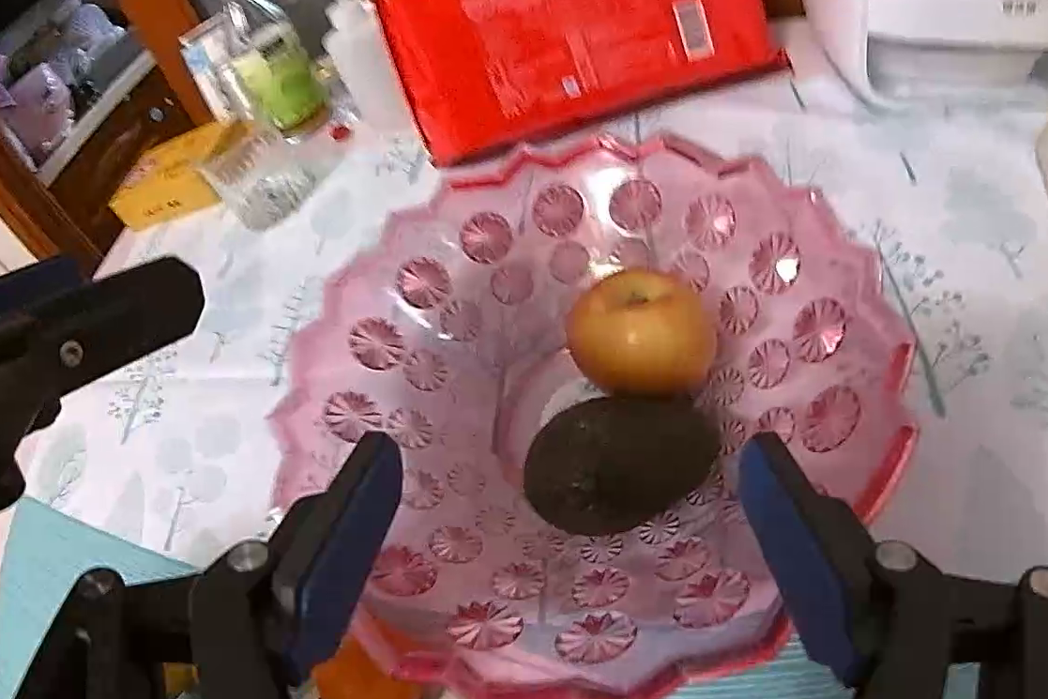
Q1. How long is the dark avocado in reality? A rough figure will do. Use a full sentence.
A1. Measured end to end, the dark avocado is approximately 8 cm.

Q2. Nearer to camera: the apple at 643,334, or the red package? Use a full sentence.
A2. Of the apple at 643,334 and the red package, the one in front from the camera's view is the apple.

Q3. In the actual world, the red package at 554,24 is how far from the dark avocado at 612,461? A rough figure will do. Use a full sentence.
A3. The red package at 554,24 and the dark avocado at 612,461 are 30 cm apart.

